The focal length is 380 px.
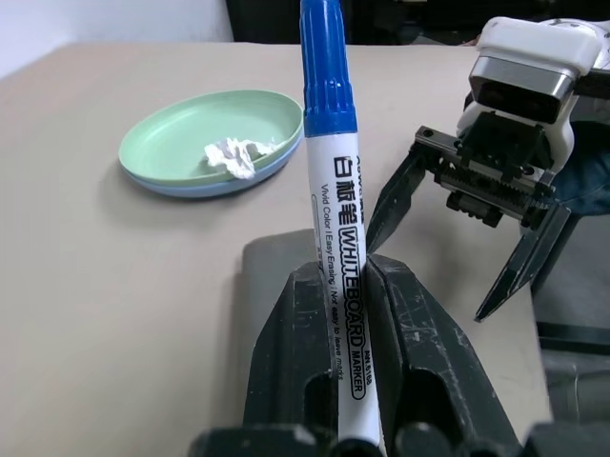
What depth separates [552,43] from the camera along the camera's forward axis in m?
0.15

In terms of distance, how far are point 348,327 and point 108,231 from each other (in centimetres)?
29.5

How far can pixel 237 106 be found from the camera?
0.45 meters

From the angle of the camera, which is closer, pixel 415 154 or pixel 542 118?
pixel 542 118

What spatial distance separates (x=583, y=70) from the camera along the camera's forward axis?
0.15 m

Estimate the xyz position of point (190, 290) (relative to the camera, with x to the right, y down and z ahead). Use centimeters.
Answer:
(-8.5, 4.5, 28.0)

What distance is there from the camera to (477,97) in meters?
0.19

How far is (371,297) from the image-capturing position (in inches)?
3.45

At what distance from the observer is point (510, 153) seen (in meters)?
0.20

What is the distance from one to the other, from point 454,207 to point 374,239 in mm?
64

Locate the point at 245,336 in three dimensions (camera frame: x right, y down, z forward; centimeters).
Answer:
(-3.8, 6.9, 24.5)

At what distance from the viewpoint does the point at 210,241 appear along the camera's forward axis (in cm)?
31.3

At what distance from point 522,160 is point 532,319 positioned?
0.352 feet

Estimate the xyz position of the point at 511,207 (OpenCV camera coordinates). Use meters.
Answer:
(0.116, -0.013, 0.210)

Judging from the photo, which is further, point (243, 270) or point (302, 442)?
point (243, 270)

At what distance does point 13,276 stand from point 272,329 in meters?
0.32

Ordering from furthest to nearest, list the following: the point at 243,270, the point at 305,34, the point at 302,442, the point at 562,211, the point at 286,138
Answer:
the point at 286,138 > the point at 243,270 > the point at 562,211 > the point at 305,34 > the point at 302,442

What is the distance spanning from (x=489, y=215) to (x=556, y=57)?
0.10 meters

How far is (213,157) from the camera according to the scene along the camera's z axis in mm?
347

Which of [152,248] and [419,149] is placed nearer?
[419,149]

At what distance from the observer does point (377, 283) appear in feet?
0.27

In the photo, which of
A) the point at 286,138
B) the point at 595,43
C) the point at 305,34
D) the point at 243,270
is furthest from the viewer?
the point at 286,138

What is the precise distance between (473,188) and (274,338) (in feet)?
0.62
